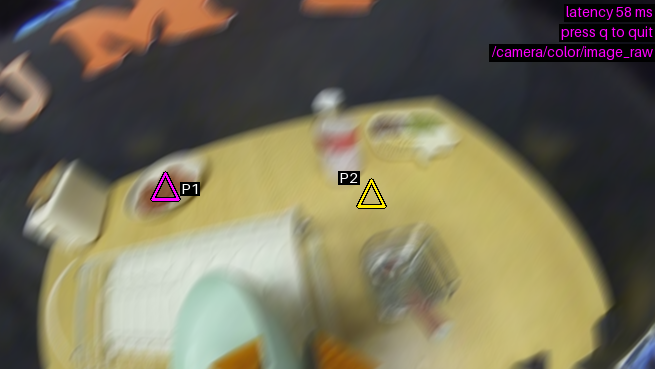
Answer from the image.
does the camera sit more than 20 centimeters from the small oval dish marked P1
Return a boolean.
true
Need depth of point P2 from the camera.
45.2 centimeters
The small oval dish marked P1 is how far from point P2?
40.2 centimeters
